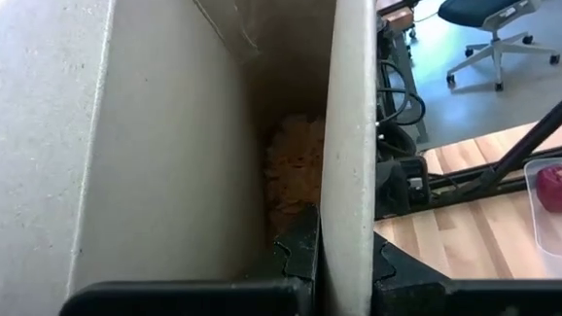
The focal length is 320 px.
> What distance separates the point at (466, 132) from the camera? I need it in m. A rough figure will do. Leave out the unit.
2.07
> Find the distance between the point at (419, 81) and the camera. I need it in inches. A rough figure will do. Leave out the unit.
111
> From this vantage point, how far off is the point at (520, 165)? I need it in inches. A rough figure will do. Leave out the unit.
24
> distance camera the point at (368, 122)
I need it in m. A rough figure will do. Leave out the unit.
0.07
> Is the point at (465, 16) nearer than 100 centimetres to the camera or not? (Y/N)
N
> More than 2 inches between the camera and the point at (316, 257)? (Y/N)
Y
